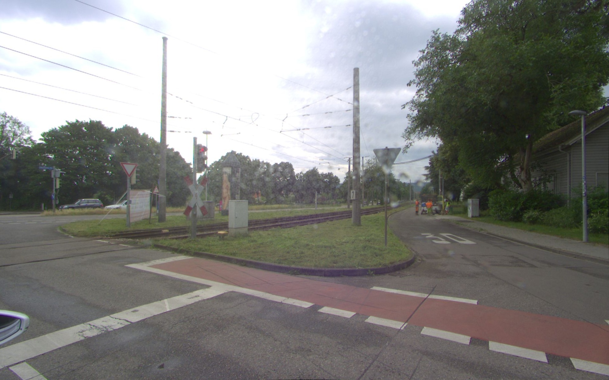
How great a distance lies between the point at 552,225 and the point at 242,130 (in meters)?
18.3

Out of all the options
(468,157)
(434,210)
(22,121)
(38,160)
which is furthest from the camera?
(22,121)

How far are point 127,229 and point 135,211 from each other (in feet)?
8.01

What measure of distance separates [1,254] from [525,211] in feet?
79.4

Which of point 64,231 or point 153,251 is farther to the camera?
point 64,231

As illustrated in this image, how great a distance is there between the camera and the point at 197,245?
9.44 m

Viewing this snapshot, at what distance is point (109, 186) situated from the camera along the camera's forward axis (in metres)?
49.5

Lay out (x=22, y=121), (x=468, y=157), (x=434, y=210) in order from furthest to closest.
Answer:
1. (x=22, y=121)
2. (x=434, y=210)
3. (x=468, y=157)

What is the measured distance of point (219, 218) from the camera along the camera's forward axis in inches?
898

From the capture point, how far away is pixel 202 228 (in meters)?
16.8

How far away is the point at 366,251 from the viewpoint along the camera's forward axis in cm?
843

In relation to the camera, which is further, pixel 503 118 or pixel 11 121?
pixel 11 121

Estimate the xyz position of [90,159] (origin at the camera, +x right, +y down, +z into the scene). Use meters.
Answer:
(-32.82, -5.33, 47.66)

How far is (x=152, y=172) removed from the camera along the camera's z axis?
54650 millimetres

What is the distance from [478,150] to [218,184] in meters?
56.2

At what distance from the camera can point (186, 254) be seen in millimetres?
8777

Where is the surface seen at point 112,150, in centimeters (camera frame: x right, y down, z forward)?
(-3119, -709, 5035)

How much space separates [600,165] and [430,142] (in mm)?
9979

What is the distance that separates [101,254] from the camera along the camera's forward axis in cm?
858

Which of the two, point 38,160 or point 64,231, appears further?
point 38,160

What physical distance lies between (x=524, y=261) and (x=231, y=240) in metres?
8.73

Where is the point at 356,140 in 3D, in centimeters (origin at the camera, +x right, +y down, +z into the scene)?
(294, -307, 1793)

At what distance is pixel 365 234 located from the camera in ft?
41.9
